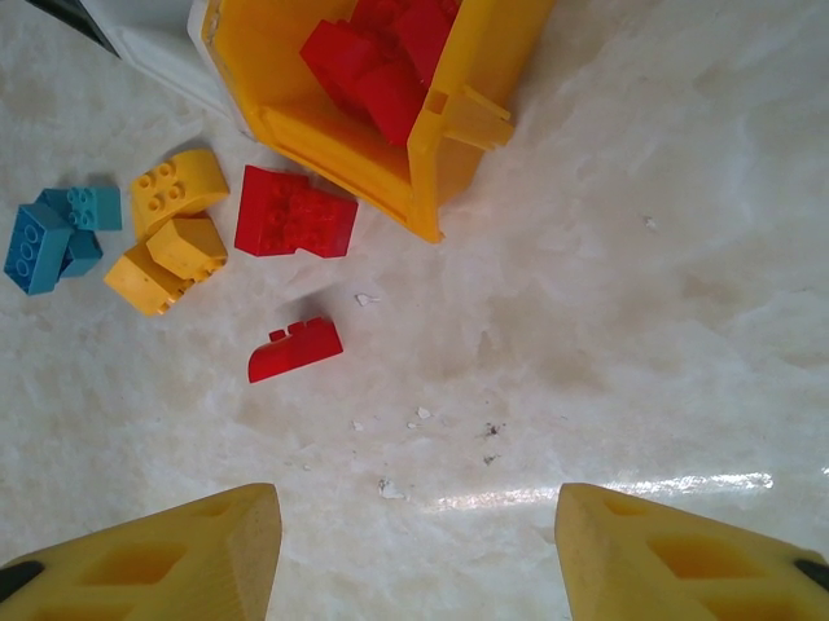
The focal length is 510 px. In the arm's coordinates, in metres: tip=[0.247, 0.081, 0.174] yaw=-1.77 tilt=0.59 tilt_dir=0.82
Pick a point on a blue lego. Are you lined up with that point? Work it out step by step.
Blue lego: pixel (42, 233)
Where the gripper would land: (593, 344)
Error right in the image ≈ -0.382 m
Error up in the image ≈ 0.053 m
Image right, in the arm's axes = (cos(yaw), sin(yaw)) = (cos(-1.77), sin(-1.77)) = (-0.198, -0.980)
Image up, in the arm's axes = (-sin(yaw), cos(yaw)) = (0.980, -0.198)
Move = error right × image right + error up × image up = -0.382 × (-0.198, -0.980) + 0.053 × (0.980, -0.198) = (0.128, 0.364) m
Goal = tip + move = (0.247, 0.081) + (0.128, 0.364) = (0.375, 0.445) m
Length of the move = √(0.128² + 0.364²) = 0.386 m
Lined up (within 0.02 m)? 0.386 ≥ 0.02, so no
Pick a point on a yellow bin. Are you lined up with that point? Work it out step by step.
Yellow bin: pixel (254, 38)
Where the gripper would land: (593, 344)
Error right in the image ≈ -0.139 m
Error up in the image ≈ 0.138 m
Image right, in the arm's axes = (cos(yaw), sin(yaw)) = (cos(-1.77), sin(-1.77)) = (-0.198, -0.980)
Image up, in the arm's axes = (-sin(yaw), cos(yaw)) = (0.980, -0.198)
Move = error right × image right + error up × image up = -0.139 × (-0.198, -0.980) + 0.138 × (0.980, -0.198) = (0.163, 0.109) m
Goal = tip + move = (0.247, 0.081) + (0.163, 0.109) = (0.410, 0.190) m
Length of the move = √(0.163² + 0.109²) = 0.196 m
Lined up (within 0.02 m)? 0.196 ≥ 0.02, so no
